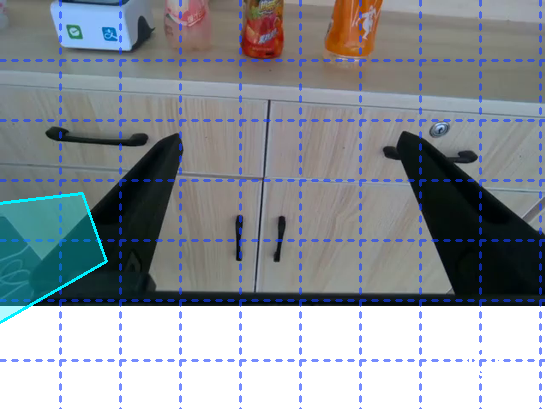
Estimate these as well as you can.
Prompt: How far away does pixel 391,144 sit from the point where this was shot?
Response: 338 mm.

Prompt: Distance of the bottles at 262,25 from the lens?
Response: 330 mm.

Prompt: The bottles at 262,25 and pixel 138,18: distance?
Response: 162 mm.

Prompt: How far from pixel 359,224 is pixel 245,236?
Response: 192 mm.

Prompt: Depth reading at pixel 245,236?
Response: 478 mm.

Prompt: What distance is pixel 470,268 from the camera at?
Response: 78 mm.

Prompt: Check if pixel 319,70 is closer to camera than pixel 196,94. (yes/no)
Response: No.

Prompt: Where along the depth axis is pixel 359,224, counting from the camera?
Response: 456 mm.

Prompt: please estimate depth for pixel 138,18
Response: 352 mm.

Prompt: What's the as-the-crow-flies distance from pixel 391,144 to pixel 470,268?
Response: 279 mm.

